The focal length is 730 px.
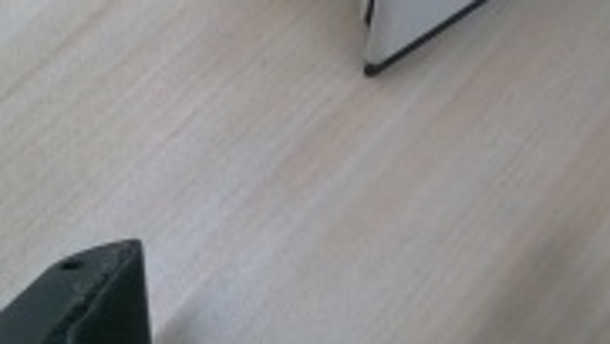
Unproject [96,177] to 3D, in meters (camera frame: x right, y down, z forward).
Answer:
(-0.036, 0.001, 0.129)

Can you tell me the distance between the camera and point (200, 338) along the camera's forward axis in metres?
0.117

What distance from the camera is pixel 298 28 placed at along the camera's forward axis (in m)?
0.143

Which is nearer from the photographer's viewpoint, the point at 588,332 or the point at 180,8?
the point at 588,332

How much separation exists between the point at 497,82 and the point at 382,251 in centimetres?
4.1

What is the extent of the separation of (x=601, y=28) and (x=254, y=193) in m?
0.076

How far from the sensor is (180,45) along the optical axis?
0.141 metres

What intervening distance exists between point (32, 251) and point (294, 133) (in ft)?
0.161

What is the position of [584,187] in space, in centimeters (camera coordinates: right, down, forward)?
(5.0, 0.3, 12.9)

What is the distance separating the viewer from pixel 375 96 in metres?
0.137

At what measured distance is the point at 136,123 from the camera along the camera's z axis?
134 millimetres

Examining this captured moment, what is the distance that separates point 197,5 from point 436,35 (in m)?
0.046

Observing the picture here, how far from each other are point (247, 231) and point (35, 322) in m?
0.054

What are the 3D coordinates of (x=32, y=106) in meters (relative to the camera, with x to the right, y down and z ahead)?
(-0.049, -0.011, 0.135)

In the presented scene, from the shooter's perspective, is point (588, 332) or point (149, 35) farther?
point (149, 35)

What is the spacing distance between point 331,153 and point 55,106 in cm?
5.0

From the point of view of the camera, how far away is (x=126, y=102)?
0.445ft

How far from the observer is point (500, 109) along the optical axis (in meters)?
0.136

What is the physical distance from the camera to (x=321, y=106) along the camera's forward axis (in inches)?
5.34

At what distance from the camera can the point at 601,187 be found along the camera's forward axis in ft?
0.423
